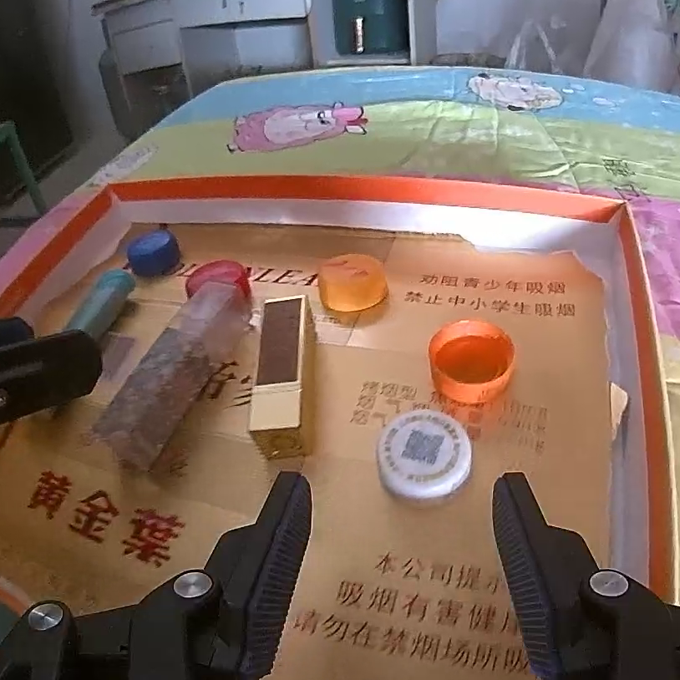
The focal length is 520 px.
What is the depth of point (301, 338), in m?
0.180
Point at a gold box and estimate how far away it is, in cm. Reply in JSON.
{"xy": [282, 392], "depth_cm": 16.5}
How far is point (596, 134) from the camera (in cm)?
35.9
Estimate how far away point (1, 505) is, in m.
0.157
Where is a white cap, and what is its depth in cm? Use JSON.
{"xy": [422, 449], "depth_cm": 15.5}
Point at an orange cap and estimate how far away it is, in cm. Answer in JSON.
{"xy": [473, 357], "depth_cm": 18.3}
